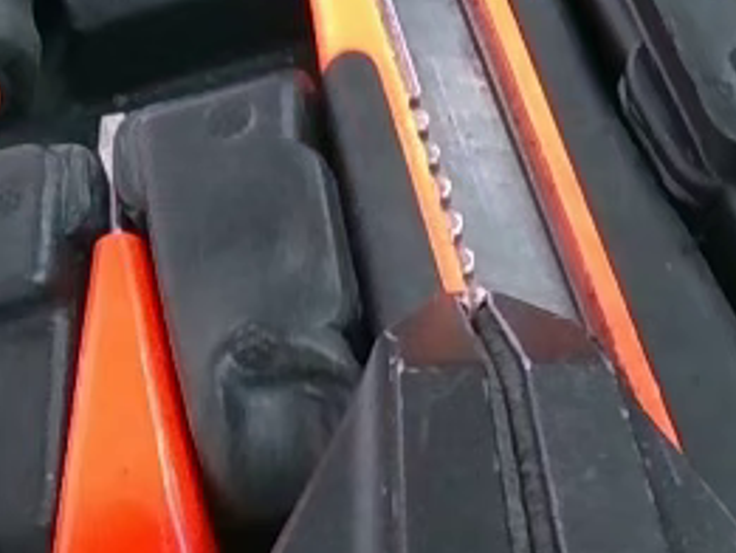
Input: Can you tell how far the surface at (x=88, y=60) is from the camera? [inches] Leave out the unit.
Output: 6
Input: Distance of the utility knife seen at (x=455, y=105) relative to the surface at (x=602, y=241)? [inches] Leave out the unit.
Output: 1
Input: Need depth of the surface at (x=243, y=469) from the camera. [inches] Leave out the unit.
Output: 4
